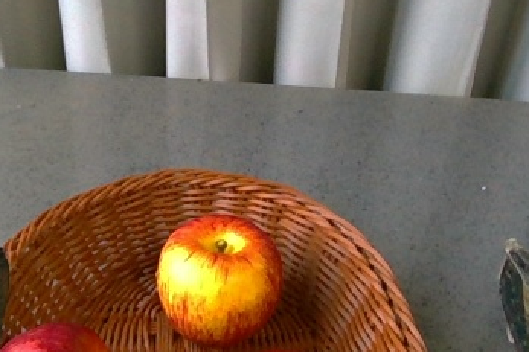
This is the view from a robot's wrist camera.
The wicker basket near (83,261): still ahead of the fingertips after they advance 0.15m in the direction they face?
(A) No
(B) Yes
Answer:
(B) Yes
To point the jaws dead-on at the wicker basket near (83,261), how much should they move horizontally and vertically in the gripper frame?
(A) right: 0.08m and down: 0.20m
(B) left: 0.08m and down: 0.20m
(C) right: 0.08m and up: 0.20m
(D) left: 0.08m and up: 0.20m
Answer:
(B) left: 0.08m and down: 0.20m
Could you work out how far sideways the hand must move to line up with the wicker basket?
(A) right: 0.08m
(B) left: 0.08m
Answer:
(B) left: 0.08m
